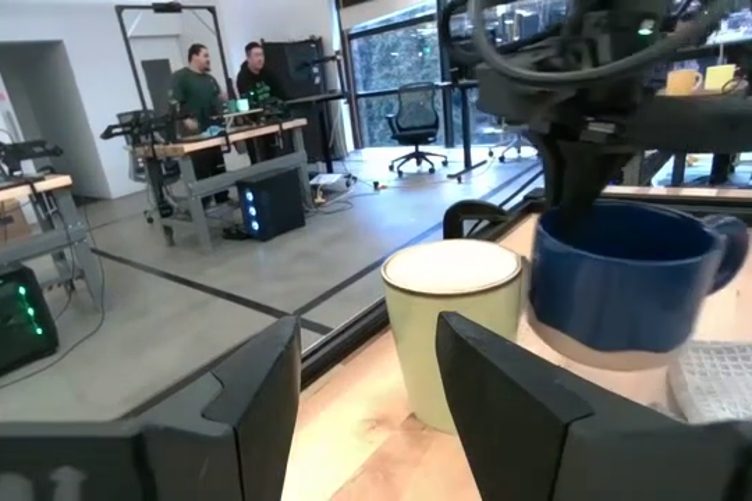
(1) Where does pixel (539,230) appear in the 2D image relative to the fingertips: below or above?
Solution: Above.
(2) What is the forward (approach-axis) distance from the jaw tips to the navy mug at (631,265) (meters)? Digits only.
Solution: 0.146
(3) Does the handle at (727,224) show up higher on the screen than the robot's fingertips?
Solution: Yes.
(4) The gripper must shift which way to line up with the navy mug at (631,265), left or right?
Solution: right
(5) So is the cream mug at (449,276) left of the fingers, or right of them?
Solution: right
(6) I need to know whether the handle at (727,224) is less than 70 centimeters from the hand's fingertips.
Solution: Yes.
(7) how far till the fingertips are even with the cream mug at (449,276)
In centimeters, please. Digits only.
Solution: 17.6
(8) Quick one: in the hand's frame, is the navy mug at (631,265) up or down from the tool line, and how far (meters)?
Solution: 0.039 down
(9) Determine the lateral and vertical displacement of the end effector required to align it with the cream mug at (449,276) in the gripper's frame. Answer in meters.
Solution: 0.070 right, then 0.058 down
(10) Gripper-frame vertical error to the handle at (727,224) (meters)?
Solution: 0.025 down
